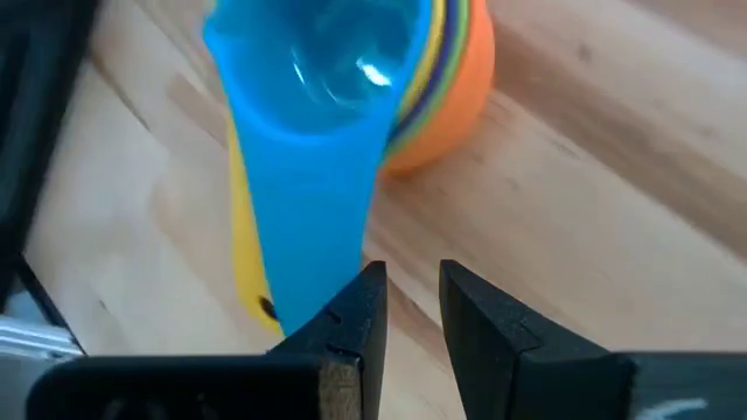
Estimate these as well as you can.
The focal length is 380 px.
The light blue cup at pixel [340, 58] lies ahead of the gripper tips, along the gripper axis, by 49 mm.
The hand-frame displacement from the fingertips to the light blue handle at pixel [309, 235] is 31 mm left, 11 mm up and 4 mm forward.
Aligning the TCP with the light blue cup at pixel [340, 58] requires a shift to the left.
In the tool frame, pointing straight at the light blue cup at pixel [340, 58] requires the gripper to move up.
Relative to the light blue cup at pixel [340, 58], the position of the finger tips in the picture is lower.
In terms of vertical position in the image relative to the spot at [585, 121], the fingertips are further down.
